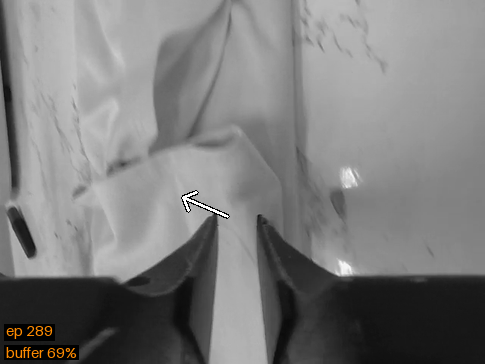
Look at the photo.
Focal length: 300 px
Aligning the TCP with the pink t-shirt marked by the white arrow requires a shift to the left.
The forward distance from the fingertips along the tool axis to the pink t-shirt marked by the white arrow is 3.1 centimetres.
